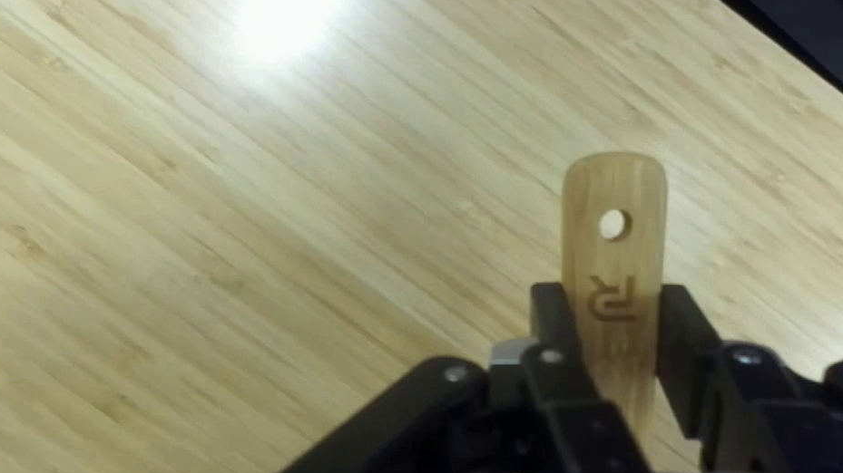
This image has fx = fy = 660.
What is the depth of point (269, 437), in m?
0.221
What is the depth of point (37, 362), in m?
0.217
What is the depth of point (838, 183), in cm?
24.1
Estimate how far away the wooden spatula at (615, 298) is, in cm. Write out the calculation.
True span ≈ 2.2 cm
Endpoints: (567, 296), (658, 300)
Span in the image = sqrt((658 - 567)^2 + (300 - 296)^2) = 91 px
Depth = focal length * true span / span in the image = 660 * 2.2 / 91 = 16.0 cm
